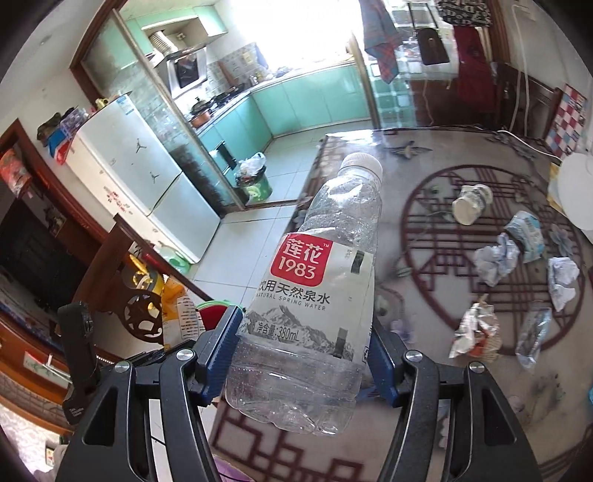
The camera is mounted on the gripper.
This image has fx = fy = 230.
(1) Give the pixel coordinates of a foil wrapper. Don't guess: give "unknown" if it isn't shown.
Solution: (474, 330)
(2) The spot at (166, 160) or the tipped cup, farther from camera? Don't guess: give "unknown" if it isn't shown.
Solution: The spot at (166, 160).
(3) Is it the spot at (263, 350) or the bin that's farther from the camera? Don't guess: give "unknown" if it isn't shown.
Solution: The bin.
(4) The spot at (296, 255): less than 30 centimeters from camera?
Solution: Yes.
(5) What's the distance from my viewpoint to the patterned table at (426, 259)? Don't guess: give "unknown" if it isn't shown.
Solution: 33.7 centimeters.
(6) What's the depth to the spot at (194, 99)?
Solution: 203.2 centimeters.
